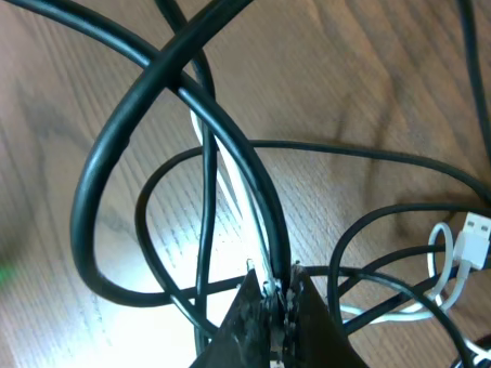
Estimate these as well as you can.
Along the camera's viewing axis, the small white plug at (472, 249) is 15.9cm out.
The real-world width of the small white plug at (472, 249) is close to 1.5cm.
